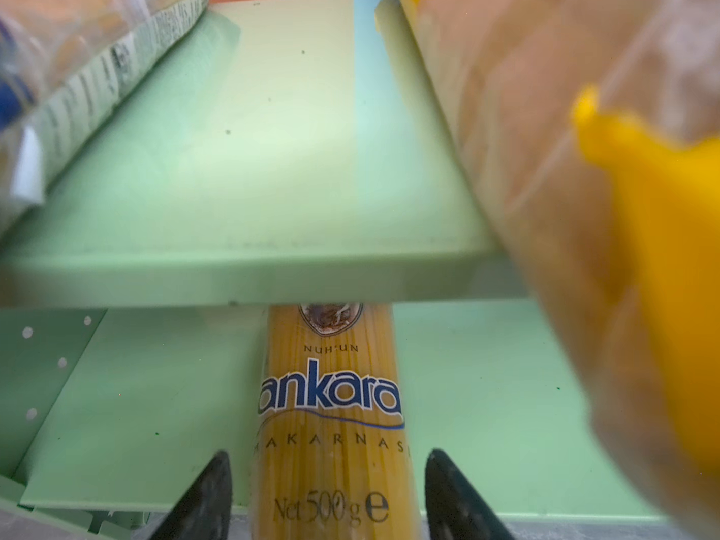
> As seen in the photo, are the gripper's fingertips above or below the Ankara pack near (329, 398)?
below
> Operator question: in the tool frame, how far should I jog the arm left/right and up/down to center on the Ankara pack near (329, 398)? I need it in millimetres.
1 to the right and 32 down
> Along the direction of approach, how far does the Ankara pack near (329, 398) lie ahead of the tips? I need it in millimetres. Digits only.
57
